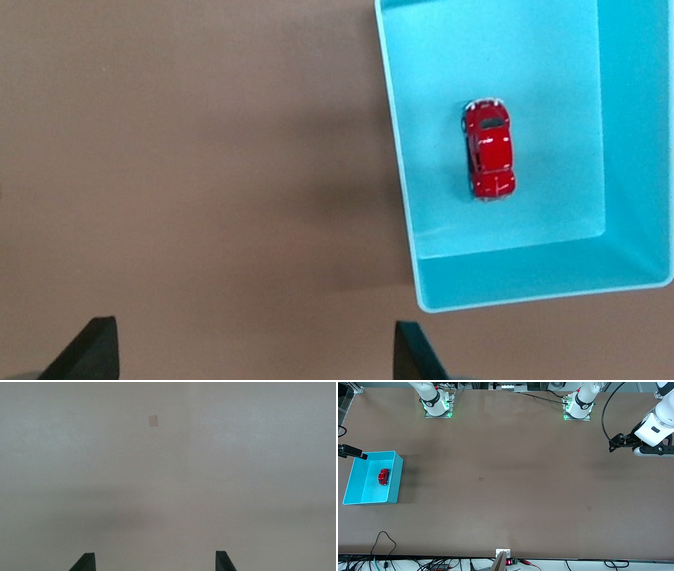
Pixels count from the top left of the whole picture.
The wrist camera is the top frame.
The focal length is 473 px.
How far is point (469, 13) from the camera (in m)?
0.499
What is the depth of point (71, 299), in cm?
63.4
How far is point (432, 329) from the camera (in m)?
0.591
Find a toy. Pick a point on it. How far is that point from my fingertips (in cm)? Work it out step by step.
Where the fingertips would meet: at (260, 333), depth ≈ 16.4 cm
Toy: at (489, 151), depth ≈ 49.4 cm
Ahead = object depth - fingertip depth = 49.4 - 16.4 = 33.0 cm
Right of the fingertips ≈ 21.9 cm
Down from the fingertips ≈ -7.0 cm
Straight-line distance = sqrt(ahead^2 + right^2 + down^2) = sqrt(33.0^2 + 21.9^2 + (-7.0)^2) = 40.2 cm
